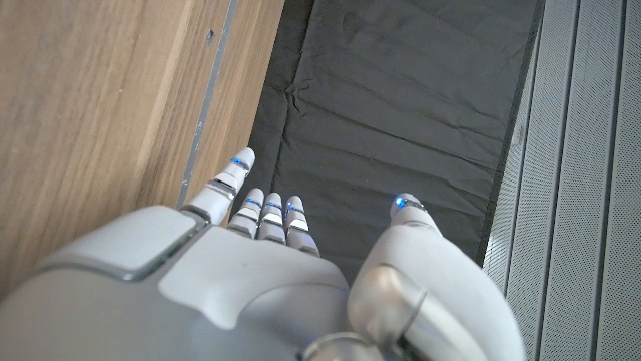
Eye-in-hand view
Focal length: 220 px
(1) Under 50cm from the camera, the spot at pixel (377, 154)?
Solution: no
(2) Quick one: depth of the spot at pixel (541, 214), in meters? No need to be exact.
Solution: 1.23m
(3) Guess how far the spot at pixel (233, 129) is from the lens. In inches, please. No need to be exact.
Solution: 15in
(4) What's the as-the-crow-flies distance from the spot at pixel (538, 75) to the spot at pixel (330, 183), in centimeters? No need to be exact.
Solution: 162cm
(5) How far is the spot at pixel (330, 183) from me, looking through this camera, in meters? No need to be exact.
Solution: 0.65m
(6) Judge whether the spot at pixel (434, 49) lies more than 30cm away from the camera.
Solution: yes
